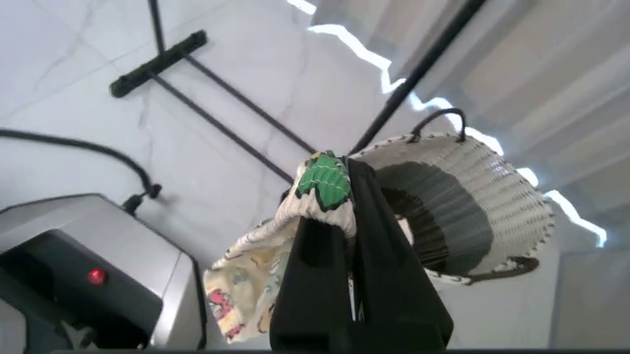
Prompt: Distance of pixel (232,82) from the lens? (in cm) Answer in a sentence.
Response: The camera sees pixel (232,82) at a depth of 114.5 cm.

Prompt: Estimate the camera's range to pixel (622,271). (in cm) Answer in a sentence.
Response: Pixel (622,271) sits 106.4 cm from the camera.

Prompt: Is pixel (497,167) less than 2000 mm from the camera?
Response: yes

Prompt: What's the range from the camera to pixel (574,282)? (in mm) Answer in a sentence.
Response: Pixel (574,282) is at a depth of 1164 mm.

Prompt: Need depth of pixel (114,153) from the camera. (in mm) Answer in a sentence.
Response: Pixel (114,153) has a depth from the camera of 916 mm.

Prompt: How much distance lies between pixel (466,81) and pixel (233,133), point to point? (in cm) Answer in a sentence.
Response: Pixel (466,81) and pixel (233,133) sit about 92.7 cm from each other.

